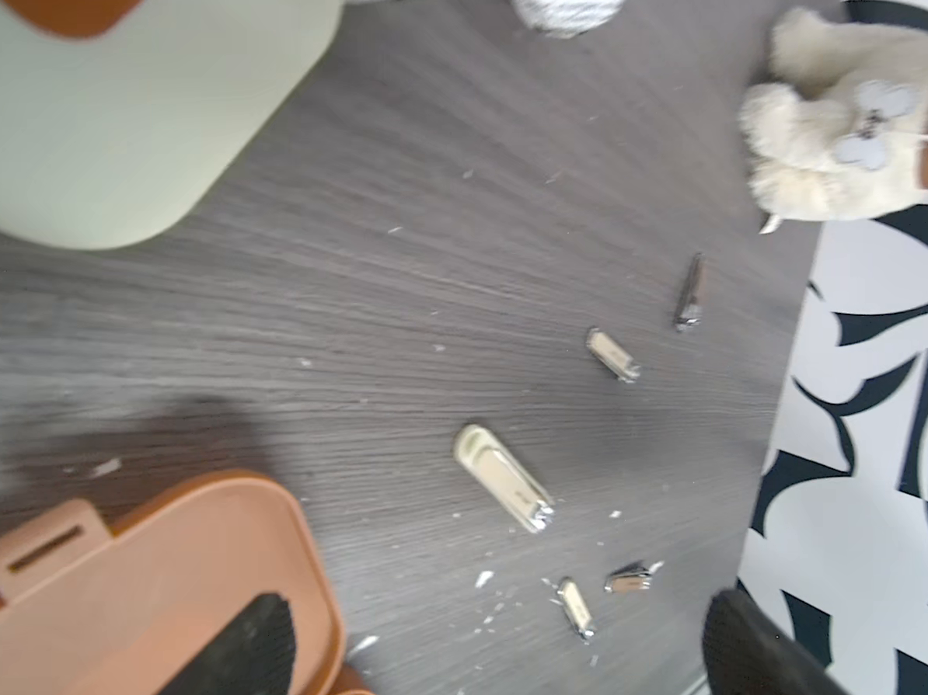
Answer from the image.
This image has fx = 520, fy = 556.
<question>The closed cream case seen at [53, 123] is the target. How far do I shift sideways and vertically to align? [cm] A rough figure will do.</question>
<answer>9cm left and 8cm up</answer>
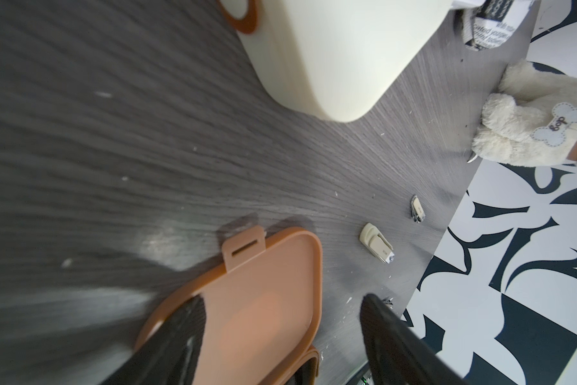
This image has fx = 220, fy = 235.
<question>The closed cream case seen at [332, 49] is the target. How far do I shift sideways and vertically to align? [cm] A rough figure will do.</question>
<answer>2cm right and 9cm up</answer>
